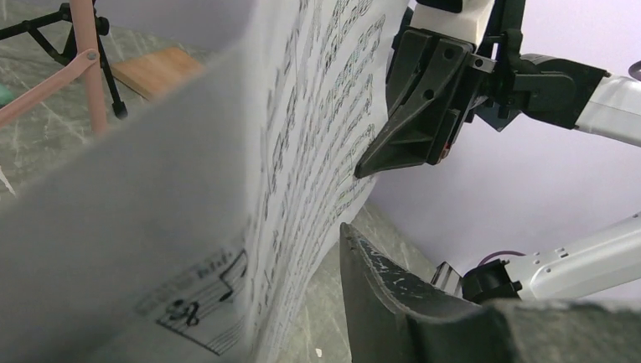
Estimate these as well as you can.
Pixel <633, 257> and pixel <379, 287>: which is further from the camera?
Options: pixel <633, 257> | pixel <379, 287>
pixel <633, 257>
Work out whether pixel <621, 33> or pixel <409, 312> is the more distant one.
Options: pixel <409, 312> | pixel <621, 33>
pixel <621, 33>
How much more distant from the viewpoint is pixel <567, 186> than pixel <369, 67>?
Options: 19.0 in | 83.2 in | 39.7 in
19.0 in
Pixel <508, 266>: less than 11 in from camera?
Options: No | Yes
No
How far is pixel <633, 257> from pixel <409, 312>?
Options: 39.8 in | 18.9 in
18.9 in
